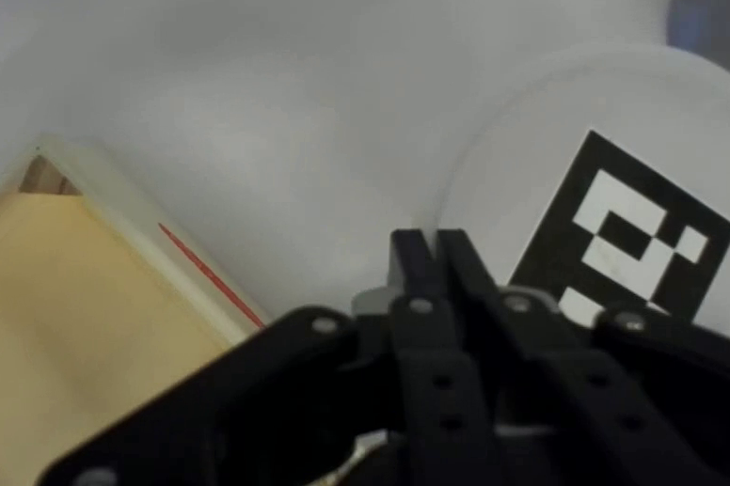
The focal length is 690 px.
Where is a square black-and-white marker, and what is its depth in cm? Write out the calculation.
Position in the image: (628, 243)
Edge pixels: (548, 207), (705, 292)
Size in the image = sqrt((705 - 548)^2 + (292 - 207)^2) = 179 px
True size: about 4.8 cm
Depth = focal length * true size / size in the image = 690 * 4.8 / 179 = 18.5 cm
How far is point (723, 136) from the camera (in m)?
0.18
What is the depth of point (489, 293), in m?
0.13
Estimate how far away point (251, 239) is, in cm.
25.1
